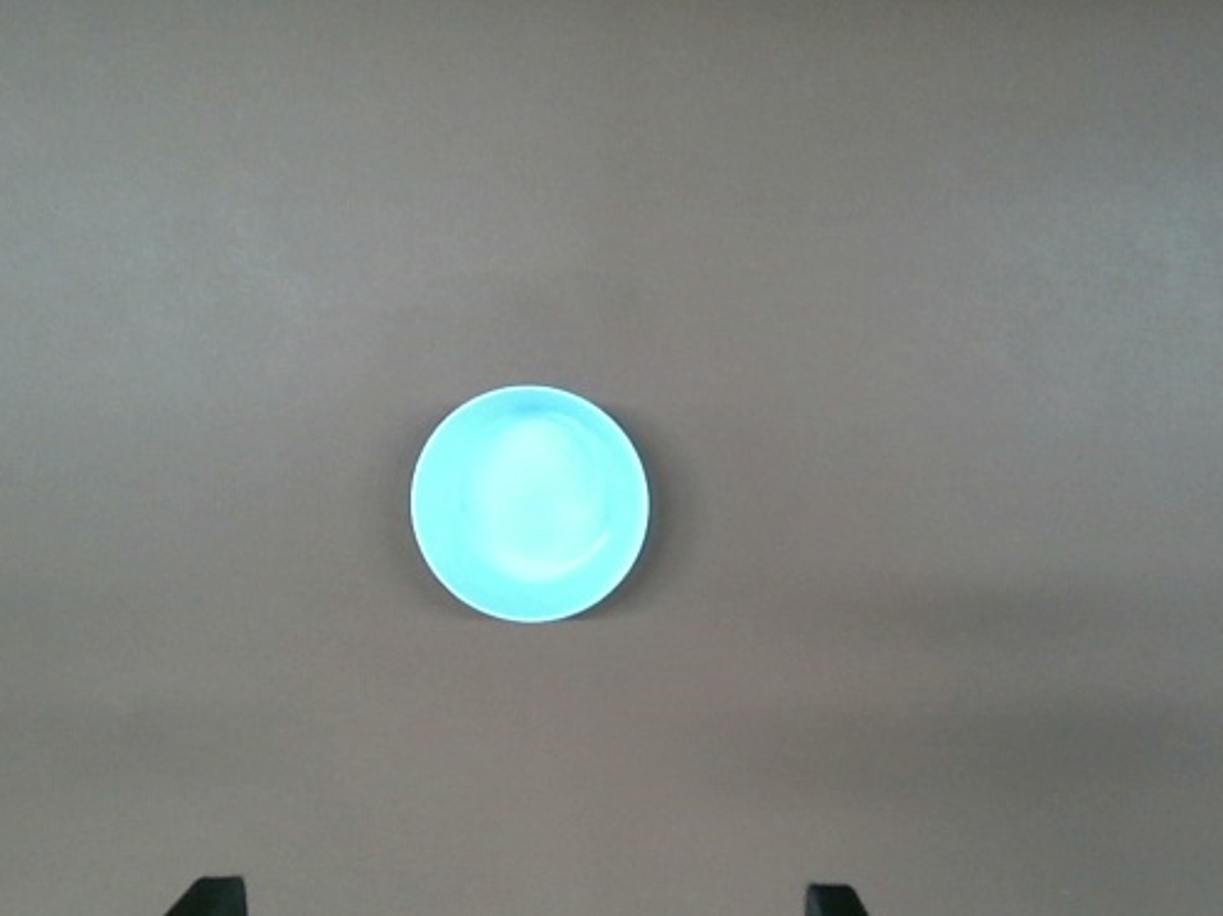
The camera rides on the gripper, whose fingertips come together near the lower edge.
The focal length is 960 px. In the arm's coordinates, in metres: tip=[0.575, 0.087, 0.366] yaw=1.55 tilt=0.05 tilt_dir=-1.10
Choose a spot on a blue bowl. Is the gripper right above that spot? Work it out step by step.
Blue bowl: pixel (530, 486)
Where the gripper would land: (599, 587)
Offset right in the picture ≈ -0.038 m
Offset up in the picture ≈ 0.048 m
Picture right, in the arm's axes = (cos(yaw), sin(yaw)) = (cos(1.55), sin(1.55)) = (0.021, 1.000)
Picture up, in the arm's axes = (-sin(yaw), cos(yaw)) = (-1.000, 0.021)
Move = offset right · picture right + offset up · picture up = -0.038 · (0.021, 1.000) + 0.048 · (-1.000, 0.021) = (-0.049, -0.037) m
New position = tip + move = (0.575, 0.087) + (-0.049, -0.037) = (0.526, 0.050) m
Distance to move = √((-0.049)² + (-0.037)²) = 0.061 m
Lined up (within 0.02 m)? 0.061 ≥ 0.02, so no
